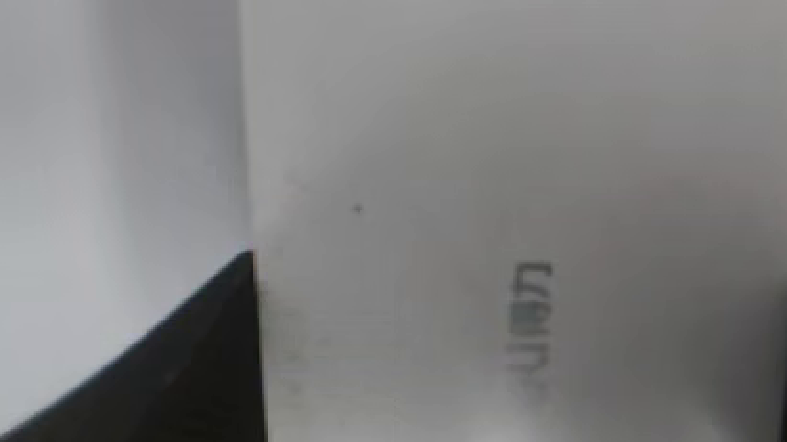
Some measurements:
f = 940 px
What move do the gripper fingers need, in their own frame, to reach the eraser at column 529, row 113? Roughly is fine. Reply in plain English.
Answer:
0cm right, 3cm up and 1cm back, relative to the hand.
